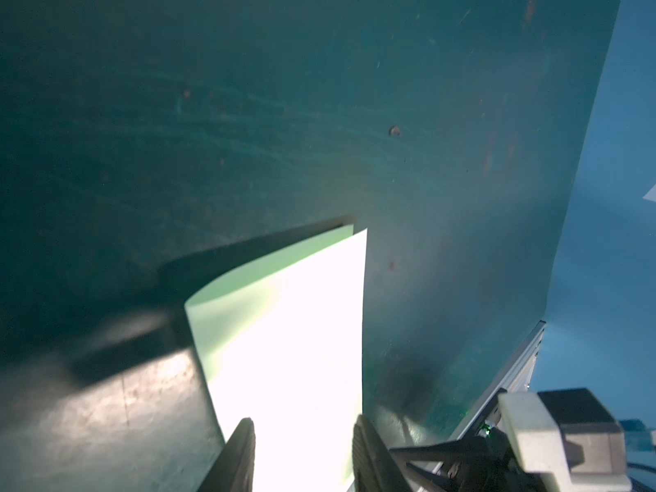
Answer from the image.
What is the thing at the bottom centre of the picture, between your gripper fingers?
It looks like a folded sheet of pale green paper, brightly lit.
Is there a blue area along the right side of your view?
Yes, there is.
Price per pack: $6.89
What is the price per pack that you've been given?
$6.89 per pack
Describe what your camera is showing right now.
A folded, pale sheet that looks like paper rests on a worn dark green surface between two dark gripper fingers, with a blue area and some equipment on the right.
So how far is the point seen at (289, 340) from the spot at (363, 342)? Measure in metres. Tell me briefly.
That's roughly 0.066 metres.
